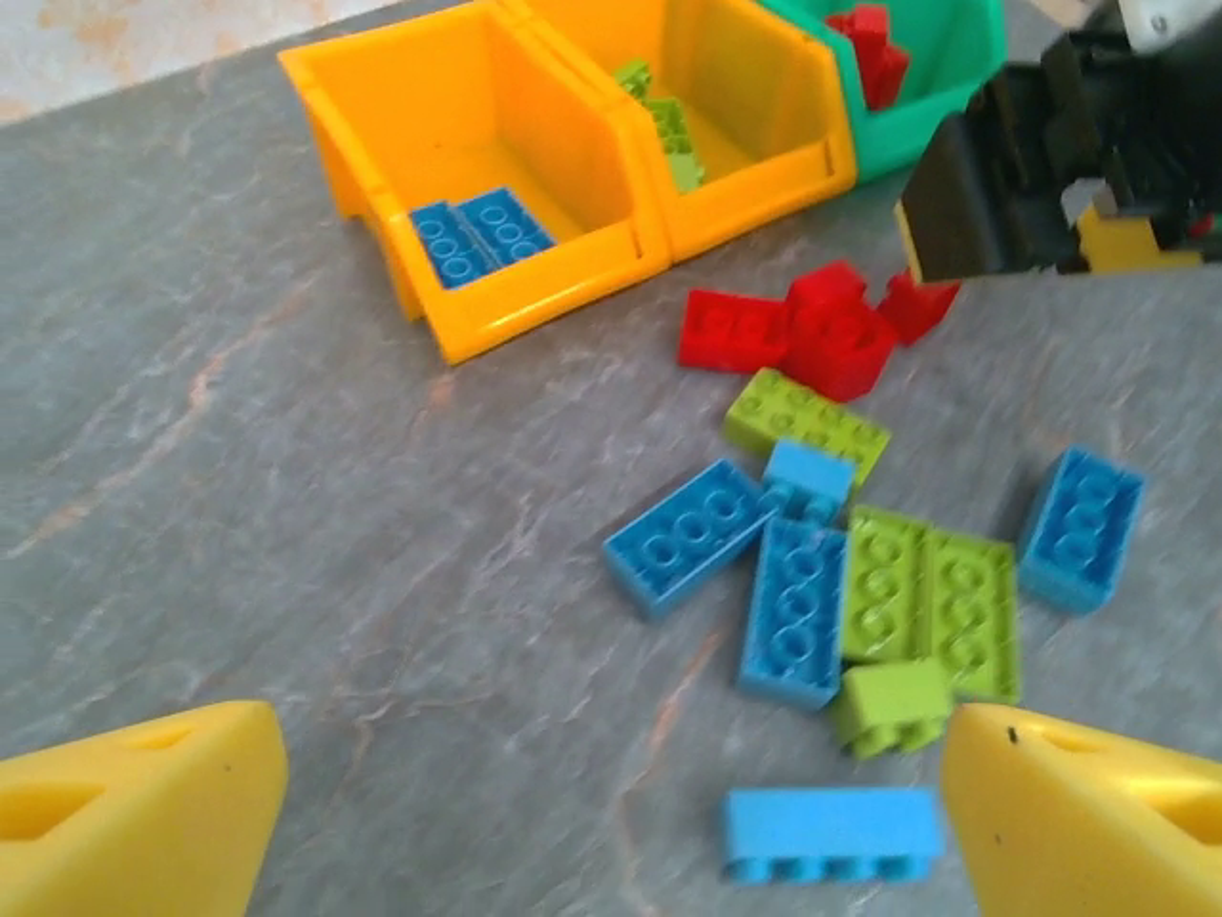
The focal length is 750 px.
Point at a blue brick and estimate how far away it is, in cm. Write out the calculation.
Position in the image: (831, 833)
Edges: (724, 837), (944, 833)
Size in pixels = sqrt((944 - 724)^2 + (837 - 833)^2) = 220 px
Physical size: about 6.6 cm
Depth = focal length * physical size / size in pixels = 750 * 6.6 / 220 = 22.5 cm
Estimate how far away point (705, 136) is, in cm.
46.3
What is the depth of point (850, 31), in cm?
42.0
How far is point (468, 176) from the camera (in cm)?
43.5
